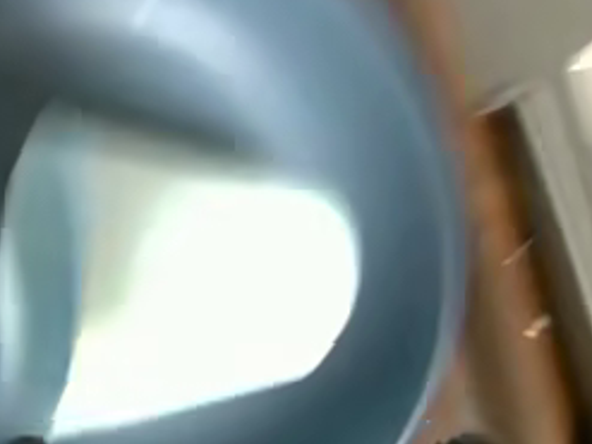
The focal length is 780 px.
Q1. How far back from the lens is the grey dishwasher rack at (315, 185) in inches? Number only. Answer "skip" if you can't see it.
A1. skip

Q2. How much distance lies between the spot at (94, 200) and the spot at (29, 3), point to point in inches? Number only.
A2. 2.7

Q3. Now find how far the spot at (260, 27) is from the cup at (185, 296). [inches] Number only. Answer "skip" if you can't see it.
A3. 3.8

